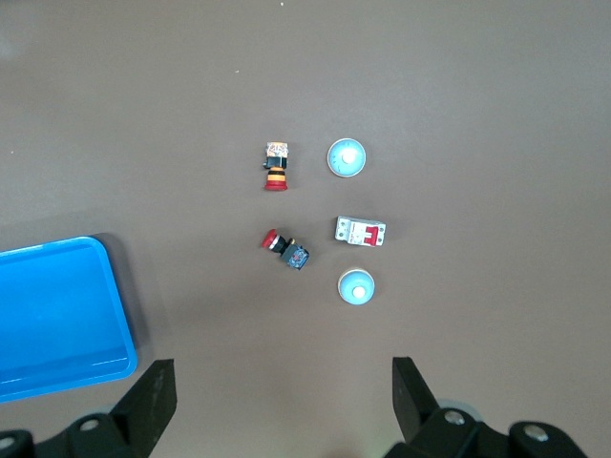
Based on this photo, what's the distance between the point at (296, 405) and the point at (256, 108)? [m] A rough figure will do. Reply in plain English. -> Taking depth into account, the point at (296, 405) and the point at (256, 108) are 0.55 m apart.
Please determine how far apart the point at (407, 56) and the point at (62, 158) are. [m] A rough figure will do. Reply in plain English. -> Measured in 3D, the distance from the point at (407, 56) to the point at (62, 158) is 0.60 m.
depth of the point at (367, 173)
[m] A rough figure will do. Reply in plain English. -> The depth of the point at (367, 173) is 0.63 m.
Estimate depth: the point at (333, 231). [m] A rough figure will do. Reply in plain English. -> Along the camera's viewing axis, the point at (333, 231) is 0.65 m out.
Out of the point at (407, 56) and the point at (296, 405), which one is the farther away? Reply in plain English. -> Between the point at (407, 56) and the point at (296, 405), the object deeper in the scene is the point at (296, 405).
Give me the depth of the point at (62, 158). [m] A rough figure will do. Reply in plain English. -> The point at (62, 158) is at a depth of 0.62 m.
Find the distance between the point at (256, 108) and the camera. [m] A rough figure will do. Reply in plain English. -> The image puts the point at (256, 108) at a depth of 0.61 m.
